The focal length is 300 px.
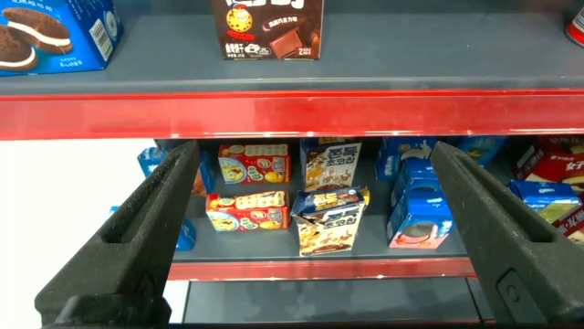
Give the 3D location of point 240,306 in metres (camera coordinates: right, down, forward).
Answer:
(-0.153, 0.413, 0.879)

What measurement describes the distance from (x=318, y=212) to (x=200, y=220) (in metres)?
0.279

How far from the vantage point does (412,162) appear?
0.570m

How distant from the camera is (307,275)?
0.581 meters

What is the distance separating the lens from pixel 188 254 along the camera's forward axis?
57.7 centimetres

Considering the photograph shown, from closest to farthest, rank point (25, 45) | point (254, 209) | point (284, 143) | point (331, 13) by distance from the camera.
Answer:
point (25, 45), point (331, 13), point (254, 209), point (284, 143)

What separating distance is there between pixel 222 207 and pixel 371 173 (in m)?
0.343

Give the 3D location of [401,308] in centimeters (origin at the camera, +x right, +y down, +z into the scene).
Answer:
(32.0, 41.4, 86.8)

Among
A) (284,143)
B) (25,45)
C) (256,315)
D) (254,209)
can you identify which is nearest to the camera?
(25,45)

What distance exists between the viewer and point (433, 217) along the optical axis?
0.489 meters

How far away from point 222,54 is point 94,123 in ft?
0.418

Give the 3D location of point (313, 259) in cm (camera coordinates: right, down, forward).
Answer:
(4.1, 17.6, 57.1)

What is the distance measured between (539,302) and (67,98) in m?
0.318

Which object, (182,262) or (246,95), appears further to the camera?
(182,262)

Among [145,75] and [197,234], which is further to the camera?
[197,234]

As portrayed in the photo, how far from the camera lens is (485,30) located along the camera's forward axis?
1.001ft

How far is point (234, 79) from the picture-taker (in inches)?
9.95

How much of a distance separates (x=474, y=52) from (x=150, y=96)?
0.977 ft

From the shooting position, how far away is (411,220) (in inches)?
19.62

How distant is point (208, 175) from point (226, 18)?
433 millimetres

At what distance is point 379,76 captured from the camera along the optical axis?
256 mm

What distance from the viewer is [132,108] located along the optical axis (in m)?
0.252
